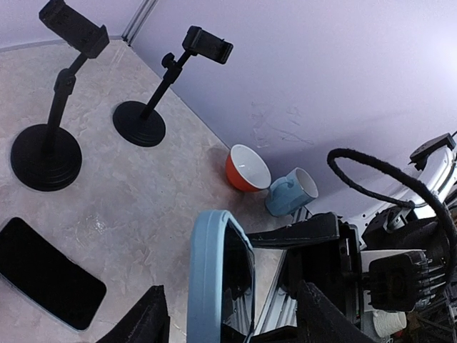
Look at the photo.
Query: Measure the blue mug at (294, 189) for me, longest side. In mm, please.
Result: The maximum extent of the blue mug at (294, 189) is roughly 128 millimetres.
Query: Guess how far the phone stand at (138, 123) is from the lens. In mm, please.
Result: The phone stand at (138, 123) sits 451 millimetres from the camera.
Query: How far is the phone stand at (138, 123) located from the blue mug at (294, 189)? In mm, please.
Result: In the real scene, the phone stand at (138, 123) and the blue mug at (294, 189) are separated by 345 millimetres, point to point.
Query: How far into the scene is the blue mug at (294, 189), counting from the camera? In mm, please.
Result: The distance from the camera to the blue mug at (294, 189) is 528 millimetres.
